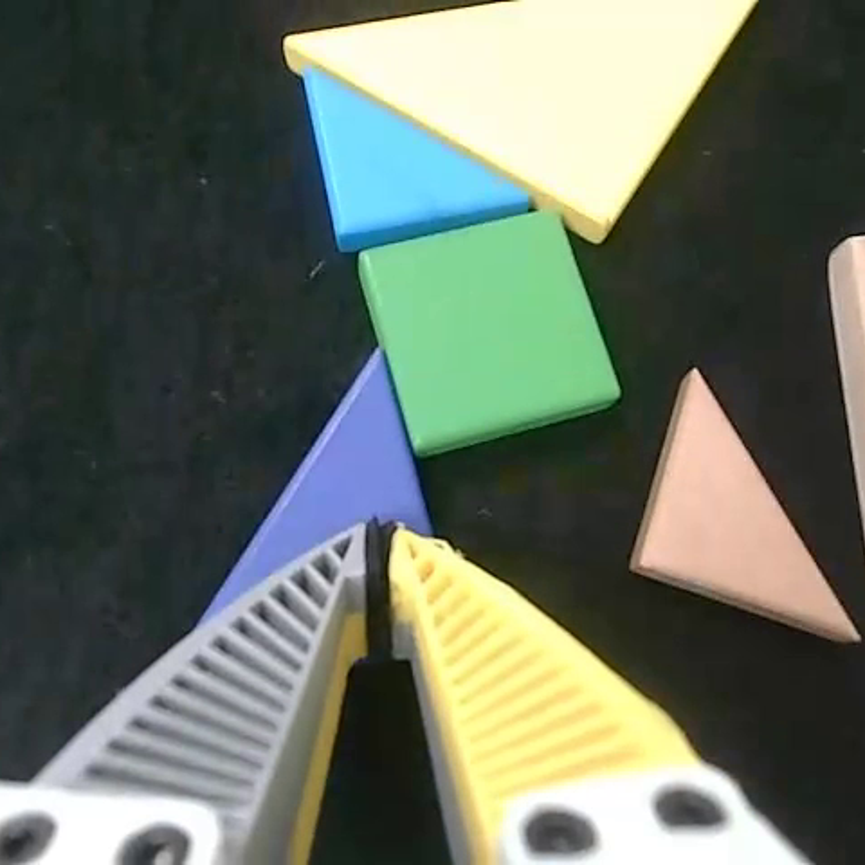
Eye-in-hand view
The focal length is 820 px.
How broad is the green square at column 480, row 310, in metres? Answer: 0.035 m.
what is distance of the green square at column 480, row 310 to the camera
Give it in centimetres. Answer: 13.5 cm.
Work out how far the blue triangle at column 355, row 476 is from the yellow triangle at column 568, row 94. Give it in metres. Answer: 0.080 m.
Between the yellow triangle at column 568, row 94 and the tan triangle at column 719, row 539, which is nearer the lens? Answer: The tan triangle.
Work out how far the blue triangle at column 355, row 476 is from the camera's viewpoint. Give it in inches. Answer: 4.9 in.
